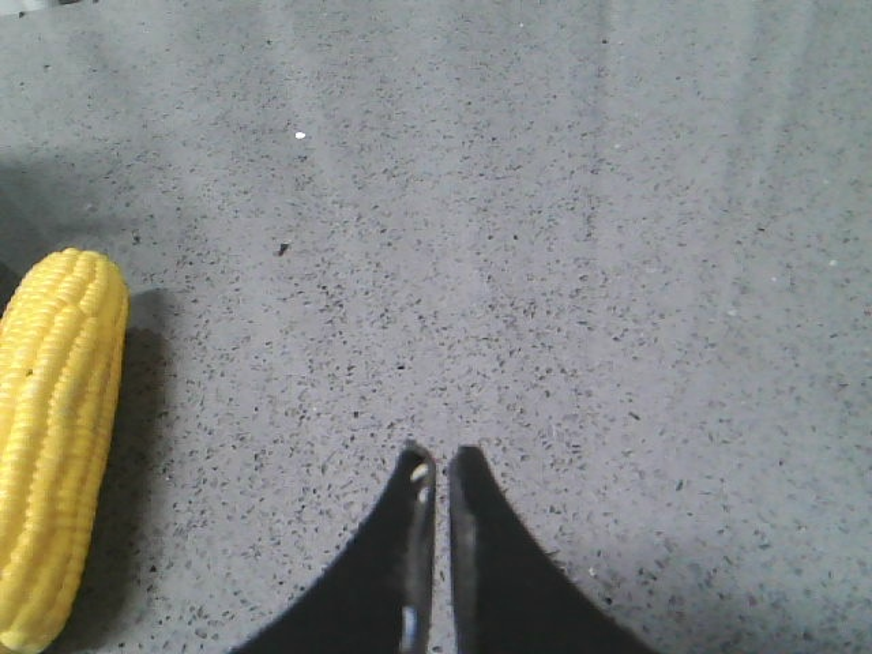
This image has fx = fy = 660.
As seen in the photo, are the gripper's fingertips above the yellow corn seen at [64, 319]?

no

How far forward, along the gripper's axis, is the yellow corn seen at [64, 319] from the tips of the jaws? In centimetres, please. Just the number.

13.3

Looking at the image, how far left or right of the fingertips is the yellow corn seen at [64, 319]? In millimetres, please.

136 to the left

